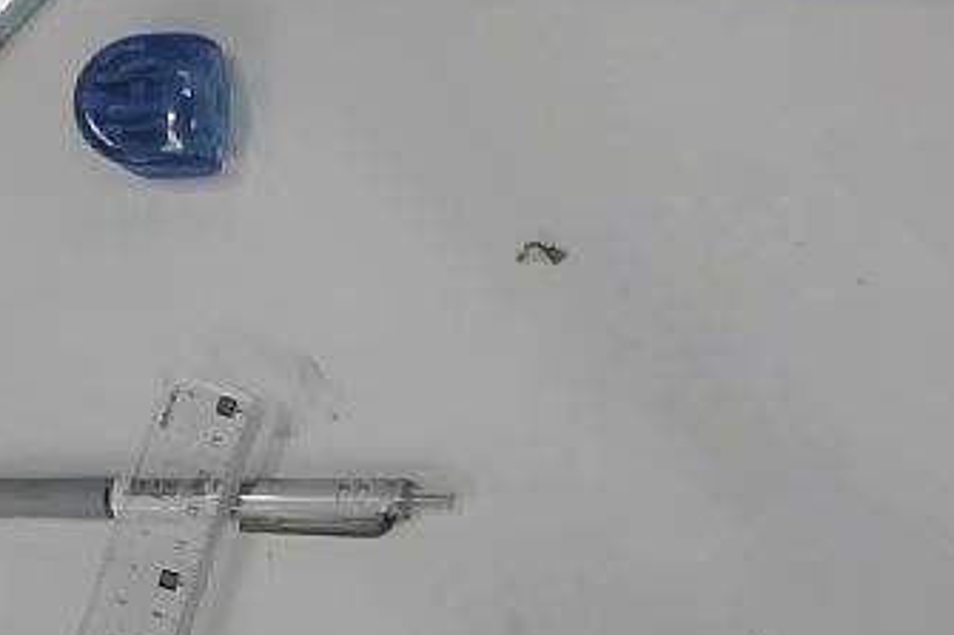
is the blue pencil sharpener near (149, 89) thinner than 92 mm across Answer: Yep.
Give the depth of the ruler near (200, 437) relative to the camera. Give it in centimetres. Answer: Approximately 38.3 cm.
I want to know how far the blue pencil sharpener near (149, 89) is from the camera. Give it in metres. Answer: Approximately 0.380 m.
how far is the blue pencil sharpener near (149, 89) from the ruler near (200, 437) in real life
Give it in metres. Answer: Approximately 0.095 m.
